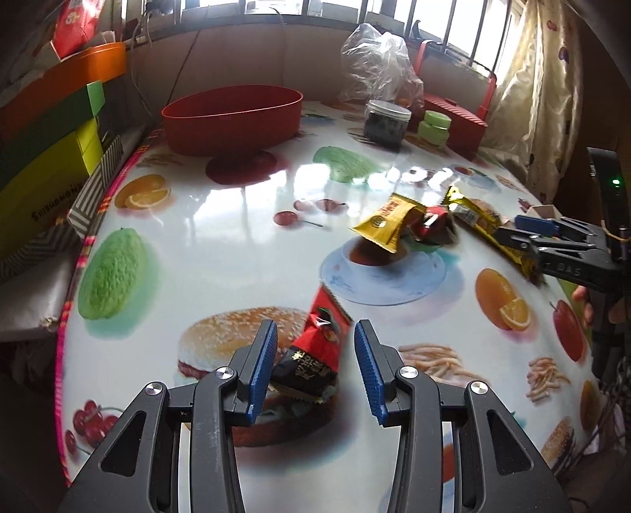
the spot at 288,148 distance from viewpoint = 11.3 inches
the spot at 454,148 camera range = 15.9 inches
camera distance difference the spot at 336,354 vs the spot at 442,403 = 2.0 inches
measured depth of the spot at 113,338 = 4.6 inches
